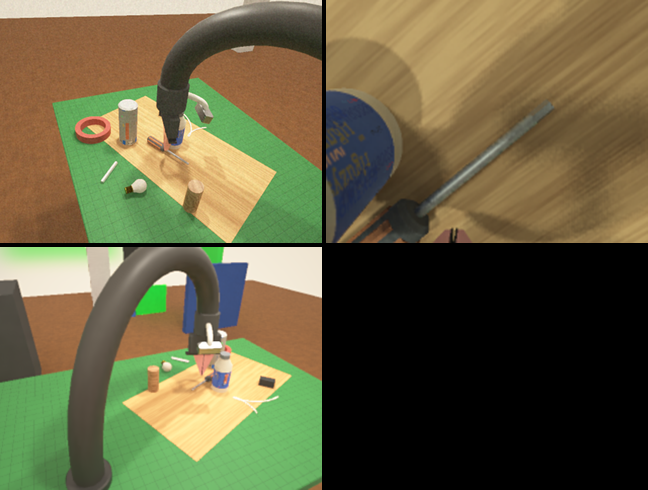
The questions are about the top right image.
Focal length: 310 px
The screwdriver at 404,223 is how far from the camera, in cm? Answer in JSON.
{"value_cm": 13.8}
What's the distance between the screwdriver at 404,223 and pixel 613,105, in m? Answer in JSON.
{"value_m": 0.115}
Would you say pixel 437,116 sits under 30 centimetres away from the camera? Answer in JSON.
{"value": true}
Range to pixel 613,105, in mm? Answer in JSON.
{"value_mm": 153}
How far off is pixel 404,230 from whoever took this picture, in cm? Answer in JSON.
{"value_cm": 13.8}
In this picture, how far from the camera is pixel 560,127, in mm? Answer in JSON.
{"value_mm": 154}
